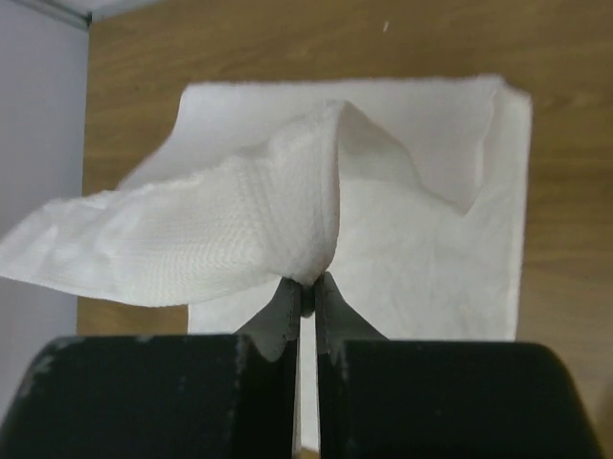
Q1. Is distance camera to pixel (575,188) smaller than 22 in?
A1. yep

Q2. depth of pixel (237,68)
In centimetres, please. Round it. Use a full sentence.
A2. Looking through the camera, pixel (237,68) is about 49 cm away.

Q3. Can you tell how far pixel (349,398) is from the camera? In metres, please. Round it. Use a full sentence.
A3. The estimated depth of pixel (349,398) from the camera is 0.03 m.

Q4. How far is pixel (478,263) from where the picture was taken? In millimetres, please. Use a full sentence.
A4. The estimated depth of pixel (478,263) from the camera is 335 mm.

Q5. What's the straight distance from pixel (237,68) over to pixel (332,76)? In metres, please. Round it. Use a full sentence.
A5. The estimated distance from pixel (332,76) to pixel (237,68) is 0.15 m.

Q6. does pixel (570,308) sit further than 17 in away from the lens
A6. nope

